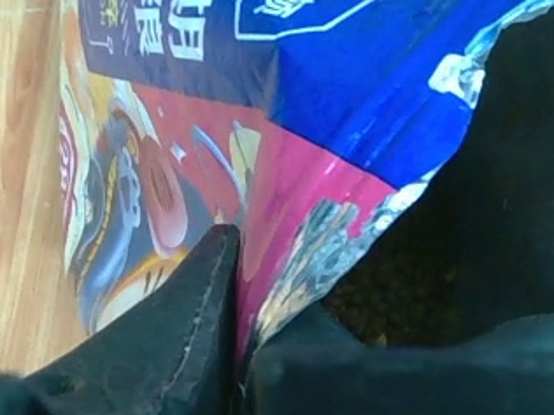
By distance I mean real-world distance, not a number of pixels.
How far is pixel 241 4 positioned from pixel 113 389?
7.9 cm

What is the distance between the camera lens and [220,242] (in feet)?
0.409

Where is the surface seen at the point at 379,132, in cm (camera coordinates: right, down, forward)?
(1.4, -1.0, 10.0)

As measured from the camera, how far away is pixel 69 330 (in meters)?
0.379

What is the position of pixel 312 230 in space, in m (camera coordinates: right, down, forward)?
(0.005, 0.003, 0.102)

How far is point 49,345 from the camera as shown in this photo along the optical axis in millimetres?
375

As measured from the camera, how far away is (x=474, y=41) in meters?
0.100

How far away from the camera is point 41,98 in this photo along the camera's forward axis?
35.6cm

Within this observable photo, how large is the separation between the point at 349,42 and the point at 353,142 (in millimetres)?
18

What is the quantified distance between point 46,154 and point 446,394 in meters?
0.349

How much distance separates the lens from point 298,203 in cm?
10.4

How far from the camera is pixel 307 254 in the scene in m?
0.101

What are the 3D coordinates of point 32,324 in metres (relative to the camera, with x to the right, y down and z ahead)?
(-0.119, 0.057, 0.368)

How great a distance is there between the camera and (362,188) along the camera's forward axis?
0.100 m

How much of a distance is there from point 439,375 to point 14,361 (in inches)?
14.27

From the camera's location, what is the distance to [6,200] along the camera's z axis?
1.160 feet
